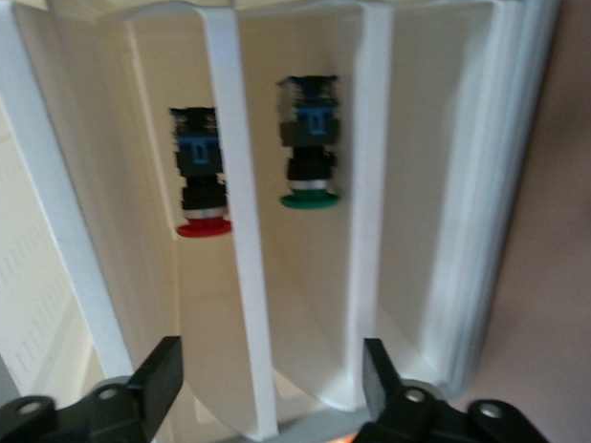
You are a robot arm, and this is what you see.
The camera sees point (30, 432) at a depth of 9.5 cm.
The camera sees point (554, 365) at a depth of 20.4 cm.
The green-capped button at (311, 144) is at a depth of 22.2 cm.
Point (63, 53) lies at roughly 14.4 cm from the camera.
